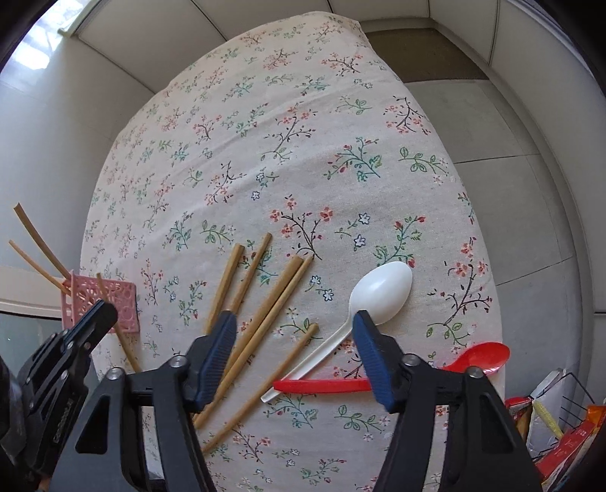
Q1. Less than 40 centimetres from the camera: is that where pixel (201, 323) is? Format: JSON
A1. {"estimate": true}

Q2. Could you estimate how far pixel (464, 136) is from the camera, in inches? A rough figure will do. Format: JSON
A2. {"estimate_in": 17}

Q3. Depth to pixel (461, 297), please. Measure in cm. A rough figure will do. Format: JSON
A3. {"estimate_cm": 14}

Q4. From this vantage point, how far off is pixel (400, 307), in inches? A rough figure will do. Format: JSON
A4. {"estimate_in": 6}

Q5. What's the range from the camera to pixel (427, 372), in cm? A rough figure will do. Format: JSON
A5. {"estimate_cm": 7}

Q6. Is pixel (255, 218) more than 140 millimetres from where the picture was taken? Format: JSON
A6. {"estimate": true}

